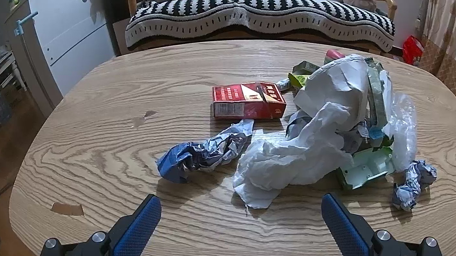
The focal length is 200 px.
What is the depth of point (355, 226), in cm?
7.3
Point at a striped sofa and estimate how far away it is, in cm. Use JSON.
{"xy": [258, 11], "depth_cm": 82.7}
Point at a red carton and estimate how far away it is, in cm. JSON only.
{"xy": [248, 101], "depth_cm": 23.7}
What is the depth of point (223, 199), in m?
0.184
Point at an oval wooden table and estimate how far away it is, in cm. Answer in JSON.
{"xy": [109, 156], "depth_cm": 22.0}
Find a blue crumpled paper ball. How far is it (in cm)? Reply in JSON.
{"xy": [200, 156], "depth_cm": 18.1}
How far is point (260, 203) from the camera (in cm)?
17.4
